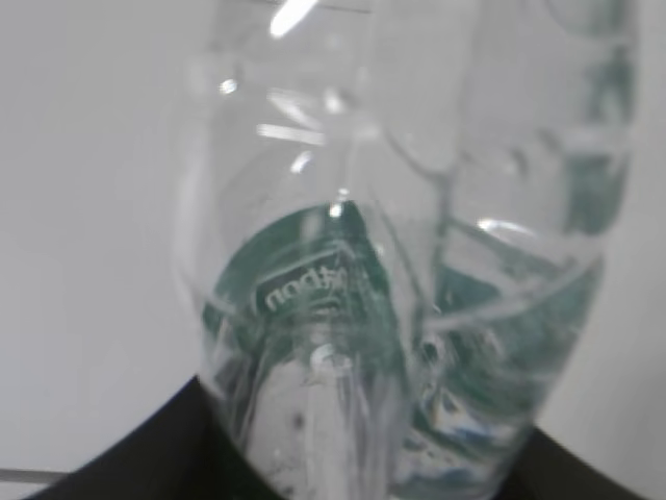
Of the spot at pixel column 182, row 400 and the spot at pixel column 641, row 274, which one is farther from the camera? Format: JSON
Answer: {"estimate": "spot at pixel column 641, row 274"}
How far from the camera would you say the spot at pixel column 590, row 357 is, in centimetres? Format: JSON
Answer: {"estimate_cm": 23.1}
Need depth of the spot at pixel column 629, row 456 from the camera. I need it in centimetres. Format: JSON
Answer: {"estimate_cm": 20.0}
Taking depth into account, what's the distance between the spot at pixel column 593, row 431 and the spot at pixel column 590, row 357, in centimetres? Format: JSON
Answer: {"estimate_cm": 3.1}
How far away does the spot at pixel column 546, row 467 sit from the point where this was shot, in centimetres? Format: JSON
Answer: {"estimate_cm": 7.3}
